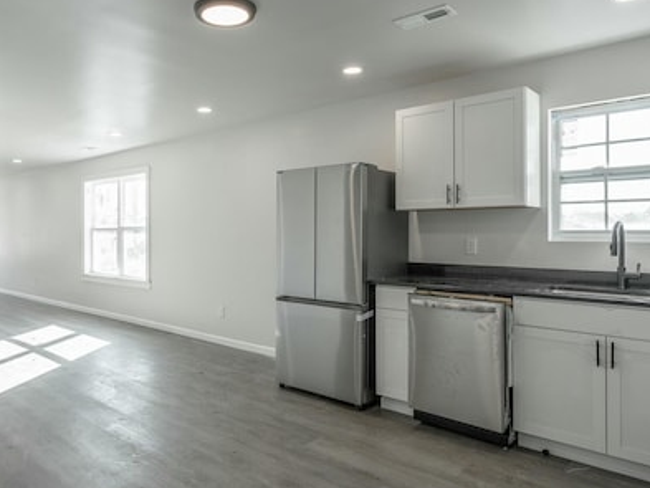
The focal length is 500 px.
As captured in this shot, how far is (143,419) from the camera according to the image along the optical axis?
3.47m

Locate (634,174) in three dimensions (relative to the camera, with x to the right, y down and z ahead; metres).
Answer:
(1.99, -0.46, 3.54)

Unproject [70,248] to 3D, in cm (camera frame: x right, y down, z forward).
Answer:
(-431, 9, 790)

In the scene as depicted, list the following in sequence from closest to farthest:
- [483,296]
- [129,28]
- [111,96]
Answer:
[129,28], [483,296], [111,96]

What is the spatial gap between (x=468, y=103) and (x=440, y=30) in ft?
2.31

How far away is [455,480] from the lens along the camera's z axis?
2866mm

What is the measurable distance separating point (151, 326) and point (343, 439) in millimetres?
4036

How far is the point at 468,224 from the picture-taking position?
4034mm

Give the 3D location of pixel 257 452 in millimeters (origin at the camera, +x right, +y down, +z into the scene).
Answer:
(-428, 1272, 3062)

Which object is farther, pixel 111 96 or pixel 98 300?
pixel 98 300

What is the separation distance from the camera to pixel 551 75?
144 inches

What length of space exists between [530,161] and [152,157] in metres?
4.75

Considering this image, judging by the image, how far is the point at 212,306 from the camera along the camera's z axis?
5797 mm

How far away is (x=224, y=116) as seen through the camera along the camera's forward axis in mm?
5029

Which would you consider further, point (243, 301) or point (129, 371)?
point (243, 301)

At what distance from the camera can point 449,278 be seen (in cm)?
404

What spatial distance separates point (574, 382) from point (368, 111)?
8.69 ft

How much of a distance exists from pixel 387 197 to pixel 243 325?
7.63 ft

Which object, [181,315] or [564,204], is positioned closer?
[564,204]

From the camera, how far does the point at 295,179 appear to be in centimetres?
426

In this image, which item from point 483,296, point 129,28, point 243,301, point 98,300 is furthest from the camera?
point 98,300

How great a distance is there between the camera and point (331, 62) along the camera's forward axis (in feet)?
11.6

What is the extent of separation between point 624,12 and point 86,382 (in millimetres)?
4677
